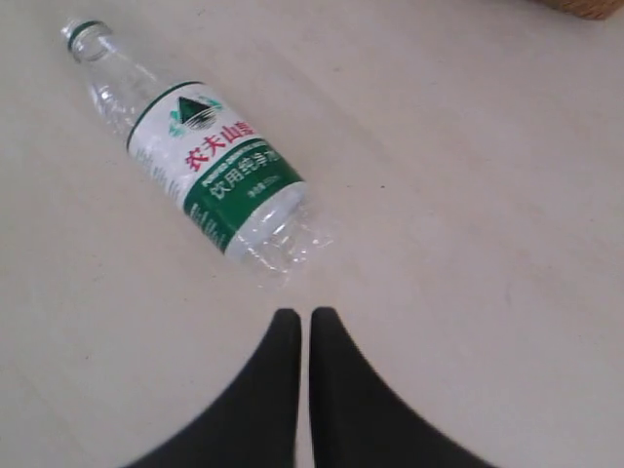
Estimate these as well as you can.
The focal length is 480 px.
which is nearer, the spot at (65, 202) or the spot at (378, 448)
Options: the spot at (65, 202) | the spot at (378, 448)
the spot at (378, 448)
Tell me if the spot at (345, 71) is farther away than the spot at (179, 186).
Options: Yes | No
Yes
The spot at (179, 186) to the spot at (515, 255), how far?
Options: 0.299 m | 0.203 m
0.203 m
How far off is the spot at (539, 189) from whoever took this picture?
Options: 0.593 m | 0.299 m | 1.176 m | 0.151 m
0.299 m
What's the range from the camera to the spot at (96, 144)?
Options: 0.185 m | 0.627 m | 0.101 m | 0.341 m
0.341 m
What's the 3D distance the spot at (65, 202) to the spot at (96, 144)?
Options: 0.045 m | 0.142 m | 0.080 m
0.045 m
